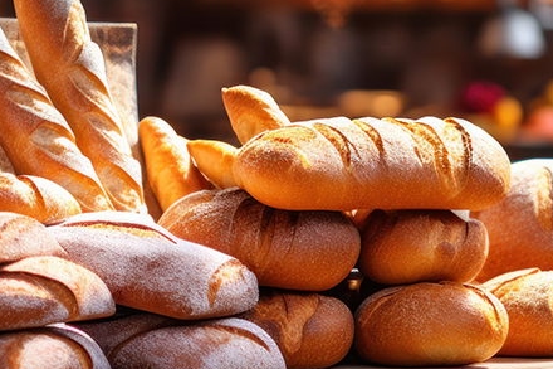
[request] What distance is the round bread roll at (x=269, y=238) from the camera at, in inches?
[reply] Its depth is about 57.1 inches.
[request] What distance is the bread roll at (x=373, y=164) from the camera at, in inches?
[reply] Its depth is about 57.0 inches.
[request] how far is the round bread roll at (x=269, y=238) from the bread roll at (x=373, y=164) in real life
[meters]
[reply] Somewhere around 0.124 meters.
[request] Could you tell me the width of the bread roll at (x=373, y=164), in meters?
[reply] Probably around 0.086 meters.
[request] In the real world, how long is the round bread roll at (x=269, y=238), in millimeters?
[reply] Estimated 190 millimeters.
